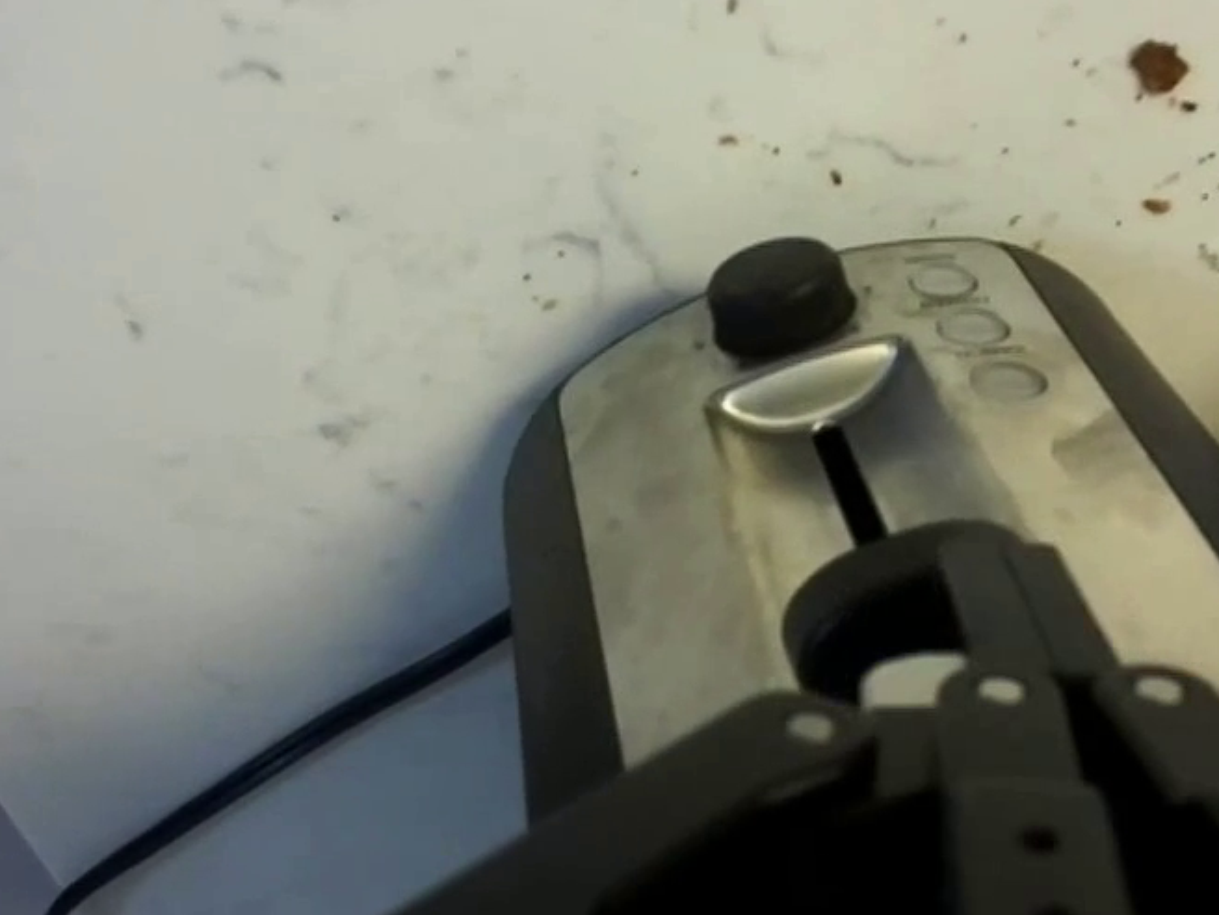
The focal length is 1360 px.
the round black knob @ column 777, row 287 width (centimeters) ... 2.7
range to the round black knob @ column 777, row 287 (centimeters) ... 26.0
